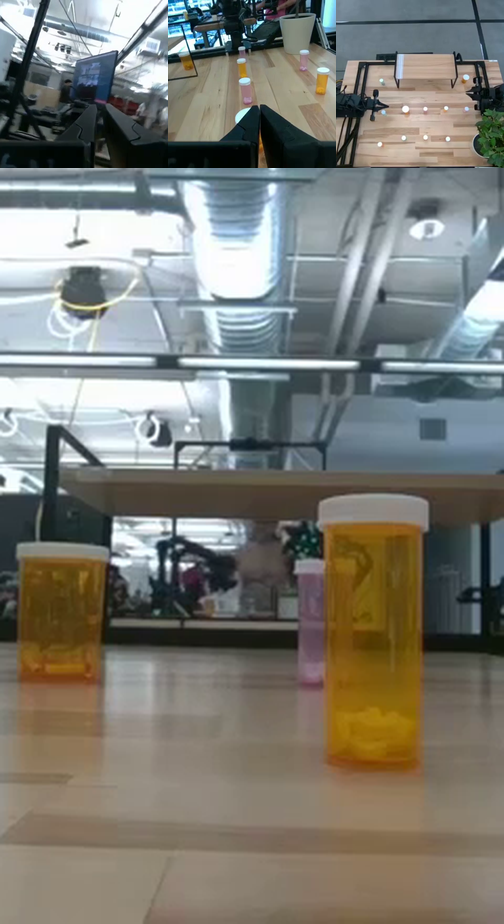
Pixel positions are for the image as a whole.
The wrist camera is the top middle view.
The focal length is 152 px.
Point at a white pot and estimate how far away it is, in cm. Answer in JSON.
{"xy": [296, 32], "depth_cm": 56.8}
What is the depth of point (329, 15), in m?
3.812
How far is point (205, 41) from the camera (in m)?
2.022
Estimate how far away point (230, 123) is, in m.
0.317
